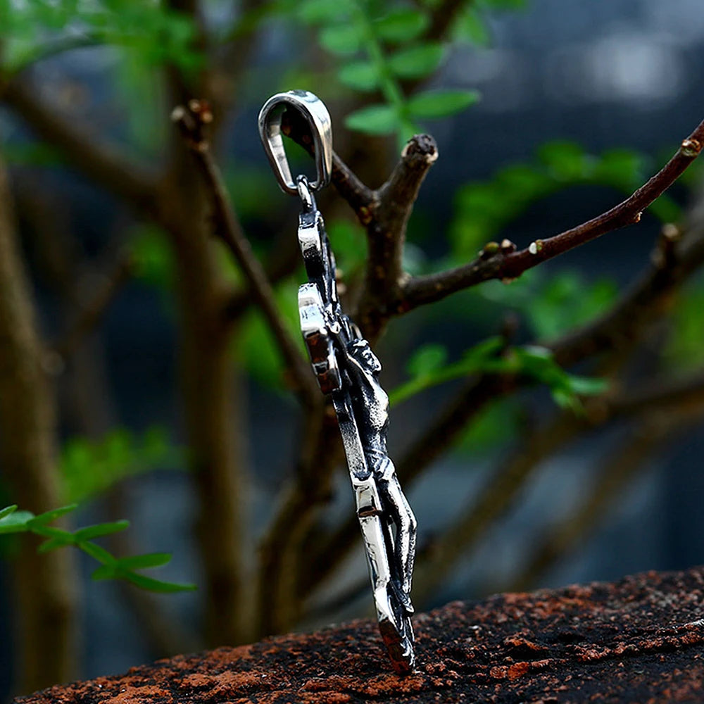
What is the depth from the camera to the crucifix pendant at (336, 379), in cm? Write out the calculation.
Edge pixels: (288, 90), (409, 672)
Physical size parallel to the image plane ≈ 6.1 cm
Size in the image = √((409 − 288)² + (672 − 90)²) = 594 px
Focal length ≈ 2530 px
Distance from the camera = focal length × physical size / size in the image = 2530 × 6.1 / 594 = 26.0 cm
